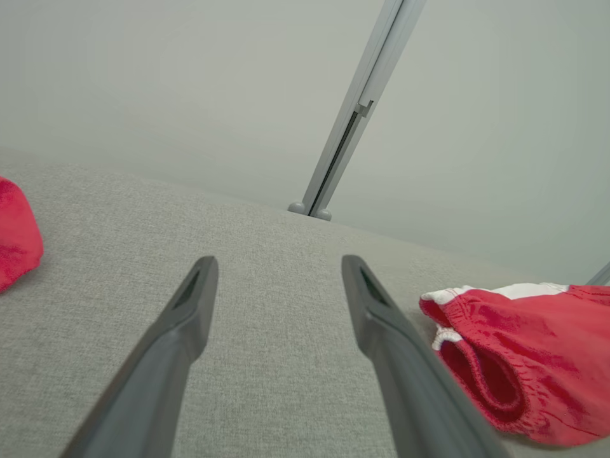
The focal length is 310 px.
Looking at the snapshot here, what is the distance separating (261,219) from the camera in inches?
14.28

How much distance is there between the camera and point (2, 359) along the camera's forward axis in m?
0.140

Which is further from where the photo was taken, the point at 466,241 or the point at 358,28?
the point at 466,241

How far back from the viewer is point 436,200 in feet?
2.638

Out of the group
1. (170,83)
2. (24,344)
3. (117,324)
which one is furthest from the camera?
(170,83)

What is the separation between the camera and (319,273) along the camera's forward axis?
0.299 m

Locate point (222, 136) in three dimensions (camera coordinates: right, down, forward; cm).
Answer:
(-16.8, -18.8, 63.8)

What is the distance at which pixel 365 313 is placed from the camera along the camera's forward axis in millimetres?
81

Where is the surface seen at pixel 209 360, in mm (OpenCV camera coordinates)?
(-57, 79, 180)

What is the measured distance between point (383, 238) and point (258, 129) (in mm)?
354

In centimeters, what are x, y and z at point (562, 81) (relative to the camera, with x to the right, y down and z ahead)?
(55.7, -32.1, 69.7)

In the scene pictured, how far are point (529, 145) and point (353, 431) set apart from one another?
0.835 m

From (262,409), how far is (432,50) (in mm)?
697

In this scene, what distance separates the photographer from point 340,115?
2.171 ft

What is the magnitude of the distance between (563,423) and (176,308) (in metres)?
0.284

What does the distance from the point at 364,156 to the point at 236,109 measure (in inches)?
11.61

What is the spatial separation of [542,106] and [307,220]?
0.668 metres

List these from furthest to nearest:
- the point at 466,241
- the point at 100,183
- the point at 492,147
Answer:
1. the point at 466,241
2. the point at 492,147
3. the point at 100,183

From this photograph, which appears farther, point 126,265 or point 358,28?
point 358,28

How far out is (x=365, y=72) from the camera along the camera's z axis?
2.065 ft

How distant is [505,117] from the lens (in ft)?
2.362

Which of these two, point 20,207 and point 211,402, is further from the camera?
point 20,207

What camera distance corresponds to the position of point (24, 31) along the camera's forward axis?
1.590ft
